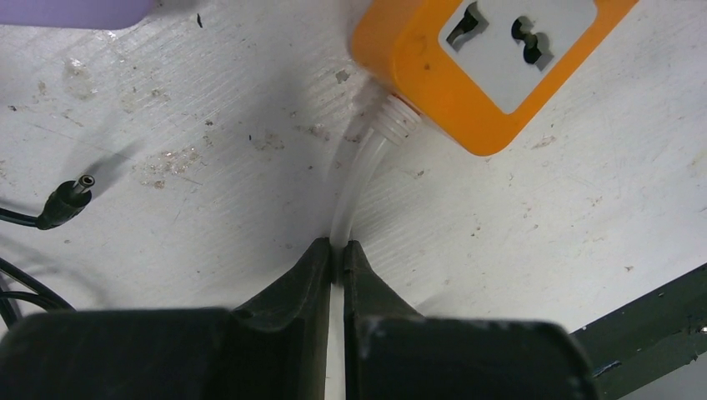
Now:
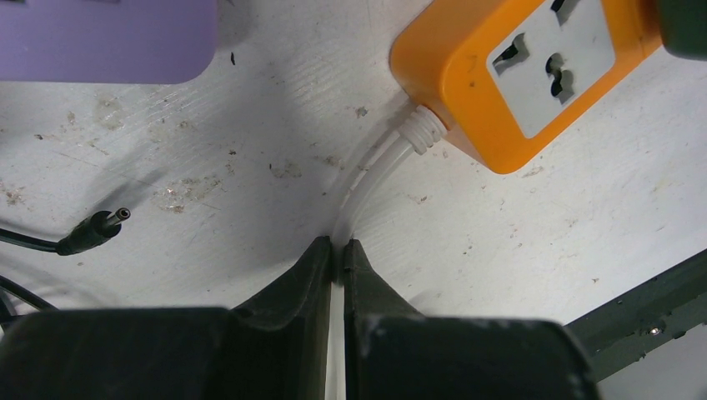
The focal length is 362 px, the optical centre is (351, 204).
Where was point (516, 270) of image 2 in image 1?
[534, 255]
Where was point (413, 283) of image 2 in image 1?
[417, 268]
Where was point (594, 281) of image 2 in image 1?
[628, 269]
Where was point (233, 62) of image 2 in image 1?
[200, 24]
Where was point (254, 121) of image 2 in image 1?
[228, 88]
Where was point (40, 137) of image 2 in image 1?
[14, 108]
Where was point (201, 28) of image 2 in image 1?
out of view
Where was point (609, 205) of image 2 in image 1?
[637, 181]
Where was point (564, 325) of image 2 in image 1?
[595, 319]
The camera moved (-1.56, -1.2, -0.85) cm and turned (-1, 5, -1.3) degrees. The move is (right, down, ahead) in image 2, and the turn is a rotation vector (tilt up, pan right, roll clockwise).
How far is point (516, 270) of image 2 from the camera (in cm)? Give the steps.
Match in image 1: (534, 255)
Lens distortion: small
Corrected for the turn = (534, 255) rotated by (1, -5, 1.3) degrees = (494, 250)
Disparity in x = 494 − 516 = -22 px
Pixels from centre = 494 − 351 = 143 px
Depth = (focal length × move right − pixels from centre × move ahead) ÷ disparity = (362 × (-1.56) − 143 × (-0.85)) ÷ (-22) = (-564.72 − (-121.55)) ÷ (-22) = -443.17 ÷ (-22) = 20.1 cm
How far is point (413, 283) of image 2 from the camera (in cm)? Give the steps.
Match in image 1: (417, 268)
Lens distortion: small
Corrected for the turn = (417, 268) rotated by (1, -5, 1.3) degrees = (383, 262)
Disparity in x = 383 − 413 = -30 px
Pixels from centre = 383 − 351 = 32 px
Depth = (focal length × move right − pixels from centre × move ahead) ÷ disparity = (362 × (-1.56) − 32 × (-0.85)) ÷ (-30) = (-564.72 − (-27.2)) ÷ (-30) = -537.52 ÷ (-30) = 17.9 cm
